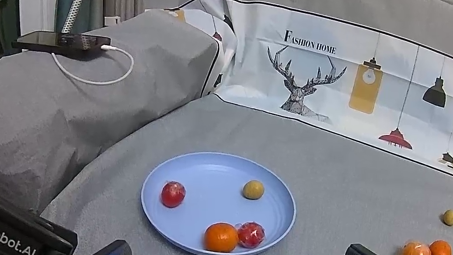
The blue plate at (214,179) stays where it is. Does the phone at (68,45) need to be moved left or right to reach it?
right
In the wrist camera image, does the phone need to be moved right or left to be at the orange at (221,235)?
right
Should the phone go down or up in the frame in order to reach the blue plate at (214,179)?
down
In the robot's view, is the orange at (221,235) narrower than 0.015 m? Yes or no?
no
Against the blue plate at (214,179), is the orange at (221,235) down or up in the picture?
down
